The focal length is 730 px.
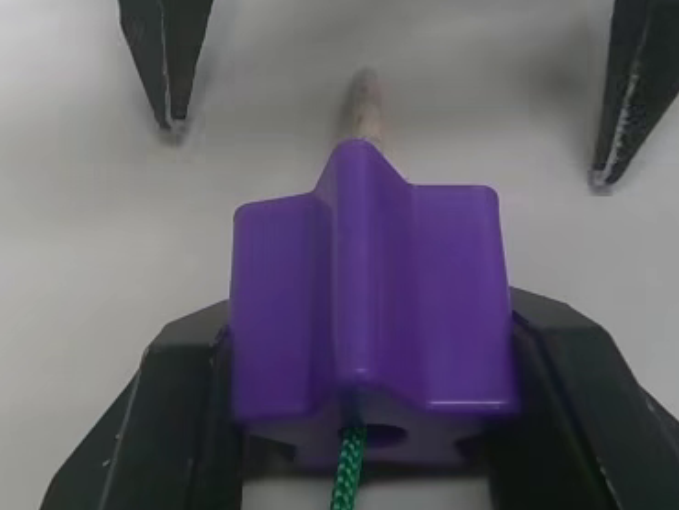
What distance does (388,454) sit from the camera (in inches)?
3.33

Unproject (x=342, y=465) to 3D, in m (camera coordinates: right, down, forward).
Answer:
(0.000, 0.023, 0.080)

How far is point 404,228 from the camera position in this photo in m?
0.082

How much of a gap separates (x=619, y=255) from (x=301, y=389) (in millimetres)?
61

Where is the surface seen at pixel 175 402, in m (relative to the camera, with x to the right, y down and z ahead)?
(-0.016, 0.014, 0.068)

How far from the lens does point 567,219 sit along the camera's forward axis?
0.116 meters

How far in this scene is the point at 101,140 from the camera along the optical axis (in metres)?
0.131

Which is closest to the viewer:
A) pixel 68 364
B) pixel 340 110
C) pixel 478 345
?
pixel 478 345

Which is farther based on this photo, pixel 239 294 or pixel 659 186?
pixel 659 186

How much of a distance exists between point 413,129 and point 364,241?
2.33 inches

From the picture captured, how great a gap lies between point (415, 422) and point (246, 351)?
1.9 centimetres

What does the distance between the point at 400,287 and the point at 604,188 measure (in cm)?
5.7

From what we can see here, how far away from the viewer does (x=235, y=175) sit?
0.409 ft

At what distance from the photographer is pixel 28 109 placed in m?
0.137

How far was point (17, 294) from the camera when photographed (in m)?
0.111

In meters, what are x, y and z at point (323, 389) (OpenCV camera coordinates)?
(-0.002, 0.013, 0.071)

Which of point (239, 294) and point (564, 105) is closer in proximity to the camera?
point (239, 294)

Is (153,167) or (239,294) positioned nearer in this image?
(239,294)

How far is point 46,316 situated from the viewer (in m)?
0.108

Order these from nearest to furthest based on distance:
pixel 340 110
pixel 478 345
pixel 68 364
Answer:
1. pixel 478 345
2. pixel 68 364
3. pixel 340 110

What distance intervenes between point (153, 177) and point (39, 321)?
0.032m

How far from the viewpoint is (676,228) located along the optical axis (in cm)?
11.4

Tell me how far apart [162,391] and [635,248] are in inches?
3.02
